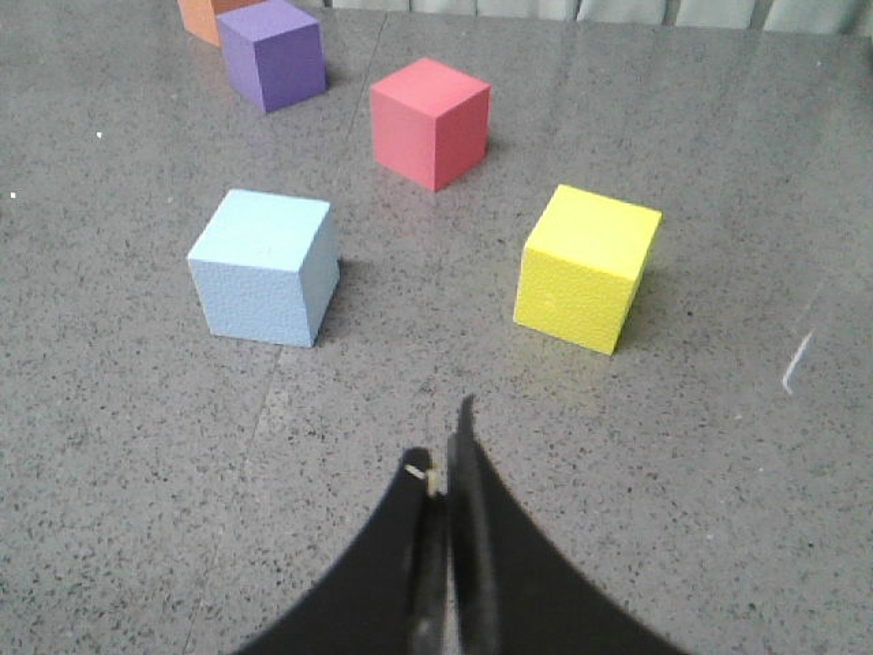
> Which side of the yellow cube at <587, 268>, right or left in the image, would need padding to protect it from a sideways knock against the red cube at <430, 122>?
left
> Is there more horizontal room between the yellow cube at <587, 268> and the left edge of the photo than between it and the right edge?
yes
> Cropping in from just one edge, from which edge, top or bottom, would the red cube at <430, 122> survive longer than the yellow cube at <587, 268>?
bottom
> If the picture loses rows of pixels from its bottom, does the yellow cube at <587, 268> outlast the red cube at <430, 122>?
no
